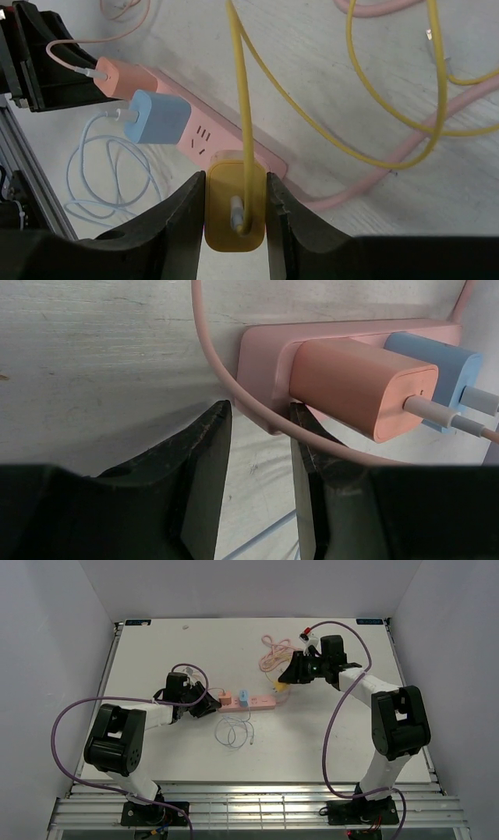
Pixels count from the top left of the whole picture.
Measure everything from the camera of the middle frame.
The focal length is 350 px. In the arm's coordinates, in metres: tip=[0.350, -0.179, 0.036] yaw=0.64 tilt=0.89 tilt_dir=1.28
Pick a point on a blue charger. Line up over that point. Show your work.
Blue charger: pixel (453, 371)
Where the gripper would land: (259, 410)
Gap right in the picture ≈ 0.079 m
Gap up in the picture ≈ 0.009 m
Picture right, in the arm's axes = (cos(yaw), sin(yaw)) = (cos(0.64), sin(0.64)) = (0.802, 0.597)
Picture up, in the arm's axes = (-sin(yaw), cos(yaw)) = (-0.597, 0.802)
Move = gap right × picture right + gap up × picture up = 0.079 × (0.802, 0.597) + 0.009 × (-0.597, 0.802) = (0.058, 0.054) m
Target = tip + move = (0.350, -0.179) + (0.058, 0.054) = (0.408, -0.125) m
Distance to move = √(0.058² + 0.054²) = 0.079 m
Lined up before the move (within 0.02 m)? 0.079 ≥ 0.02, so no
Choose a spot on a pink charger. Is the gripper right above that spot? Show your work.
Pink charger: pixel (358, 386)
Where the gripper would land: (259, 410)
Gap right in the picture ≈ 0.010 m
Gap up in the picture ≈ 0.021 m
Picture right, in the arm's axes = (cos(yaw), sin(yaw)) = (cos(0.64), sin(0.64)) = (0.802, 0.597)
Picture up, in the arm's axes = (-sin(yaw), cos(yaw)) = (-0.597, 0.802)
Move = gap right × picture right + gap up × picture up = 0.010 × (0.802, 0.597) + 0.021 × (-0.597, 0.802) = (-0.005, 0.023) m
Target = tip + move = (0.350, -0.179) + (-0.005, 0.023) = (0.345, -0.156) m
Distance to move = √((-0.005)² + 0.023²) = 0.024 m
Lined up (within 0.02 m)? 0.024 ≥ 0.02, so no
